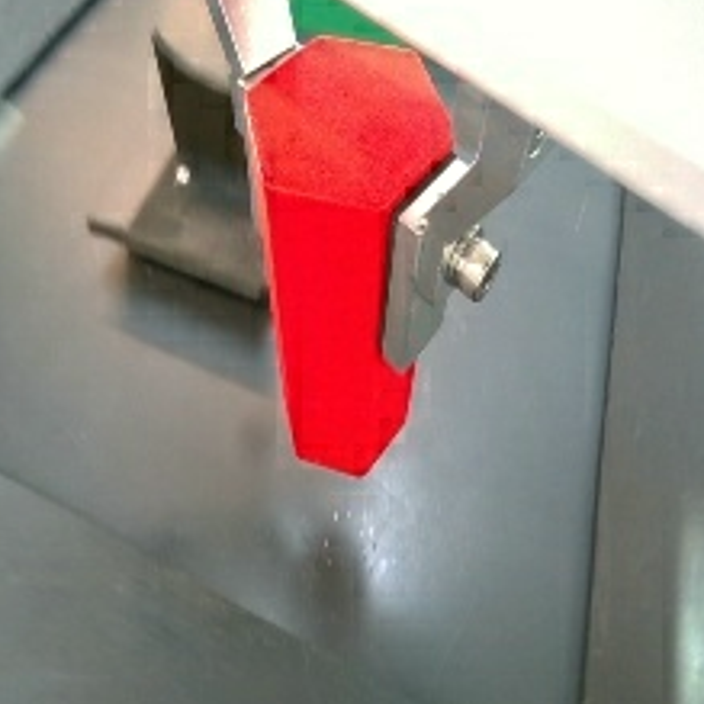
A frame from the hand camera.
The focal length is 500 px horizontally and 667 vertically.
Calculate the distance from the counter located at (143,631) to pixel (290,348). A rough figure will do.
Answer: Roughly 13 centimeters
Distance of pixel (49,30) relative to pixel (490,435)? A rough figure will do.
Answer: Roughly 47 centimeters
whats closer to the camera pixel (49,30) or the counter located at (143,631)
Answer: The counter located at (143,631)
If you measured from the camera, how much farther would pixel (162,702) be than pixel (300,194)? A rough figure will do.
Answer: Roughly 8 centimeters
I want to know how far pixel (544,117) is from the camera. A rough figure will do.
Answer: Roughly 7 centimeters
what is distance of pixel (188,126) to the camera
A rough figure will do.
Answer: Roughly 37 centimeters
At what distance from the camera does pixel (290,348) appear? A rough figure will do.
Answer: Roughly 14 centimeters
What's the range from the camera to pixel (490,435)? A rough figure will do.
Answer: Roughly 30 centimeters
